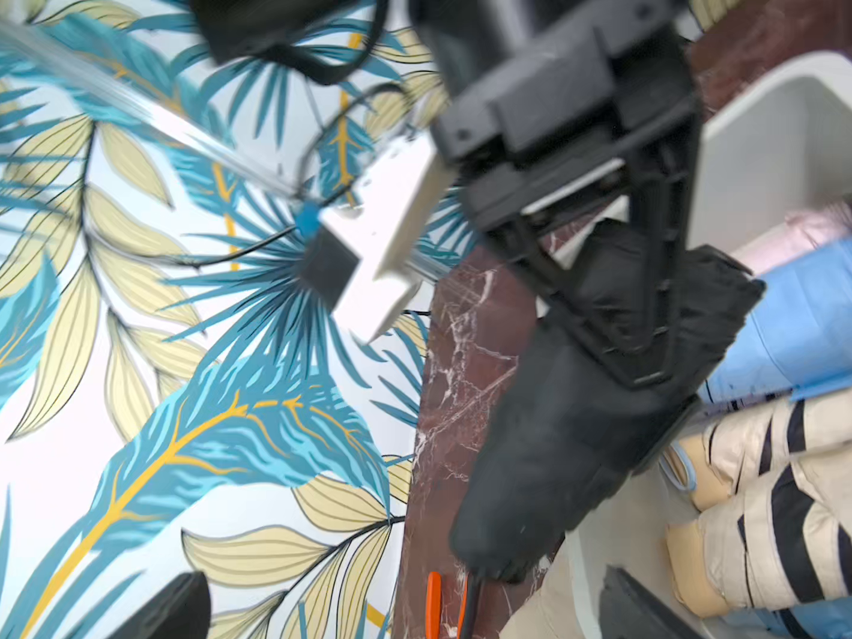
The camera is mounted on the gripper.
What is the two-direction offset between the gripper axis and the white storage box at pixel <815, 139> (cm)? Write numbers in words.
right by twenty-seven centimetres, up by nine centimetres
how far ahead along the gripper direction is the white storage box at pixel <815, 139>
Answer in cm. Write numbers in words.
twenty-three centimetres
